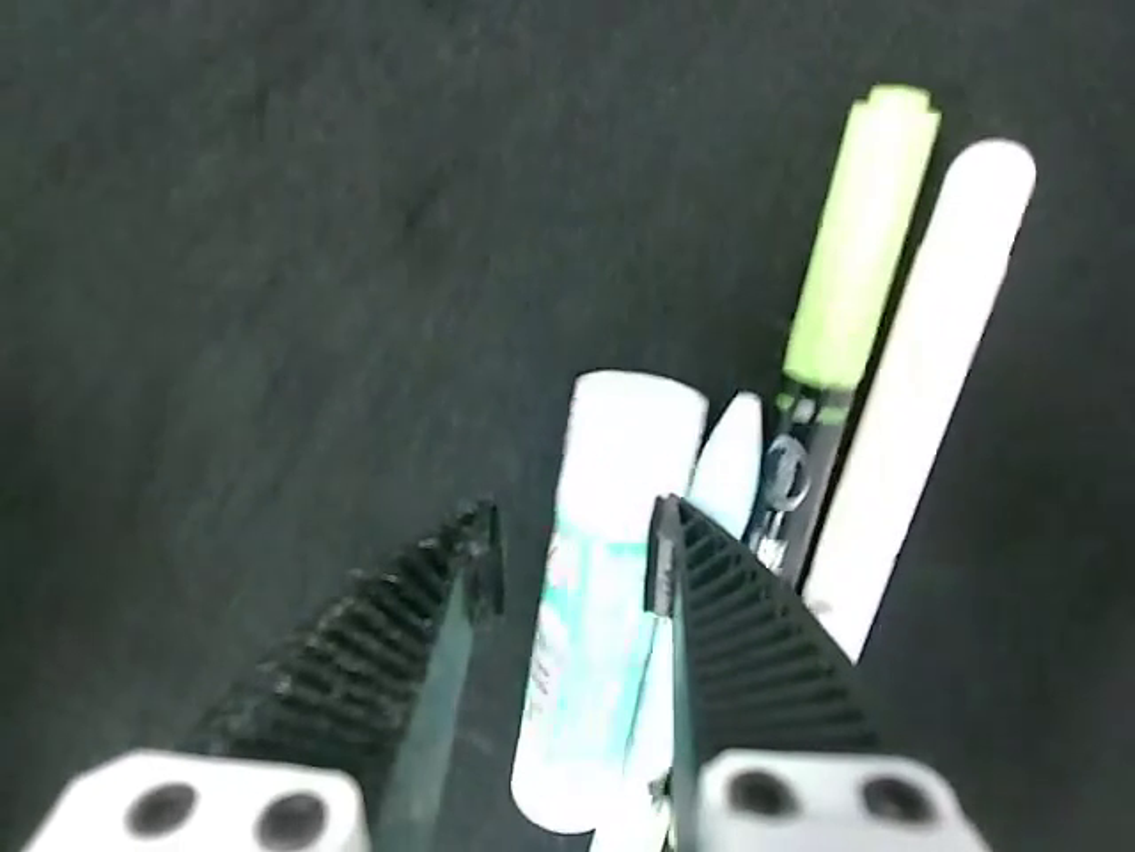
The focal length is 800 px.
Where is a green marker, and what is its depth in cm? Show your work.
Location: (861, 233)
Opposite edges: (795, 319), (874, 342)
Size in pixels = sqrt((874 - 795)^2 + (342 - 319)^2) = 82 px
Actual size ≈ 1.2 cm
Distance = focal length * actual size / size in pixels = 800 * 1.2 / 82 = 11.7 cm
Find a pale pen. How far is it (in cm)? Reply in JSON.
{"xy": [731, 453], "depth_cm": 12.5}
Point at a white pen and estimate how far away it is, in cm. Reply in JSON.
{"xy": [923, 355], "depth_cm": 11.7}
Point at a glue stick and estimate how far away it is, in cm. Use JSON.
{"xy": [589, 622], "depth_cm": 12.7}
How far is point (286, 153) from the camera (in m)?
0.12
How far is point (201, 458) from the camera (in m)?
0.13
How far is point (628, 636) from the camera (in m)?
0.13
